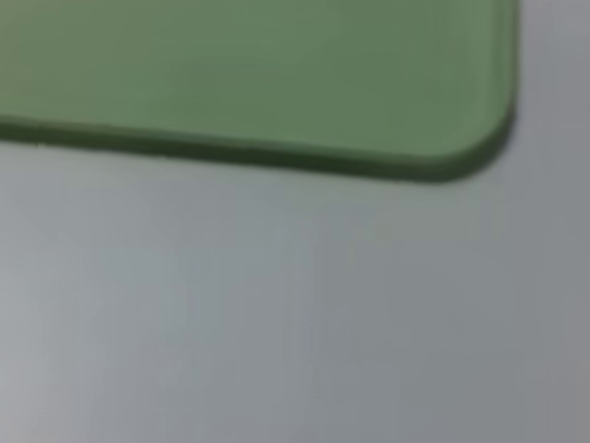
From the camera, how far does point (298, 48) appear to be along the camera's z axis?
422 millimetres

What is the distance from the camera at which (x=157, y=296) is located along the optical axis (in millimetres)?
383

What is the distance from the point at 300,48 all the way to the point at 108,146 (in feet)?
0.26

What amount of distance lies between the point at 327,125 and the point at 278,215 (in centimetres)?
3.9

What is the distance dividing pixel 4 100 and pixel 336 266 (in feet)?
0.43

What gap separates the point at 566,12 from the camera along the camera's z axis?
440mm

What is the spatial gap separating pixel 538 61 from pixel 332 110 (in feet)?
0.27

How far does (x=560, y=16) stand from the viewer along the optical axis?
43.9cm

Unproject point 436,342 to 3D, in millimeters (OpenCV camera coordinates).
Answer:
(47, 40, 384)

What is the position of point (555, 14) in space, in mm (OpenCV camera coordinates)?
(99, -79, 439)

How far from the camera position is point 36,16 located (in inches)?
16.50

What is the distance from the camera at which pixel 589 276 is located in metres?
0.40

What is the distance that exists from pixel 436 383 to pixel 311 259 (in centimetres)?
5.9

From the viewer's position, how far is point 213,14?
42.5 centimetres

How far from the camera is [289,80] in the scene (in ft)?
1.37

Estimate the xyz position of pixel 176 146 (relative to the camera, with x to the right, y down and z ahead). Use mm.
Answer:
(-42, -27, 403)

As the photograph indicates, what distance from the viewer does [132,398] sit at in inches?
14.55

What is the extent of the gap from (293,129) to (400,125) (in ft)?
0.13
